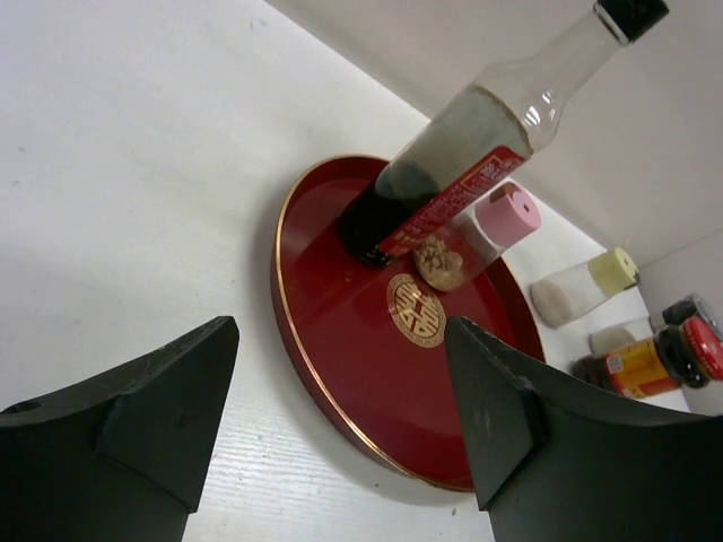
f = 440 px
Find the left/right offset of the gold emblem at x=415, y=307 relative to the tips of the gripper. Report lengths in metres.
0.059m right

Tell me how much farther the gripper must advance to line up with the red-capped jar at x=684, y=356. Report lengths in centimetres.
12.7cm

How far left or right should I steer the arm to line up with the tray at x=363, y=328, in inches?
0.5in right

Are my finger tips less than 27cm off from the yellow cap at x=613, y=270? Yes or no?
No

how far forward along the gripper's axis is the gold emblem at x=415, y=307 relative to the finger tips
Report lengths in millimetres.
144mm

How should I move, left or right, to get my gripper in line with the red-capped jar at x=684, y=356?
Right

